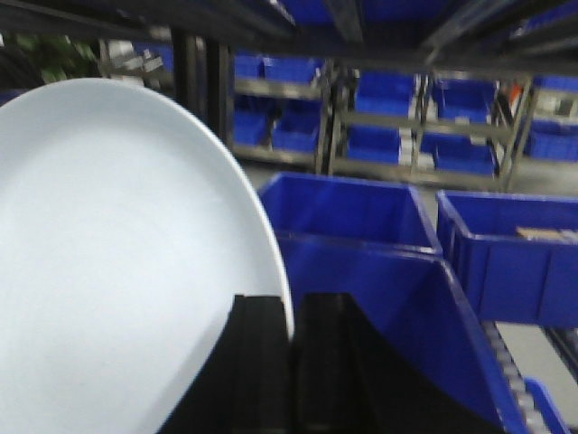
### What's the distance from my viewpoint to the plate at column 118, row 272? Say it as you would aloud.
One hundred fifty-six millimetres

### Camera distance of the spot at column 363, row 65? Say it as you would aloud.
Nine hundred eighty-eight millimetres

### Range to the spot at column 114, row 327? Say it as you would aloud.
One hundred fifty-nine millimetres

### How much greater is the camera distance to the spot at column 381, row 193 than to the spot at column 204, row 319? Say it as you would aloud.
Eight hundred ninety-two millimetres

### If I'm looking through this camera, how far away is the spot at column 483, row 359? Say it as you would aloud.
Four hundred seventeen millimetres

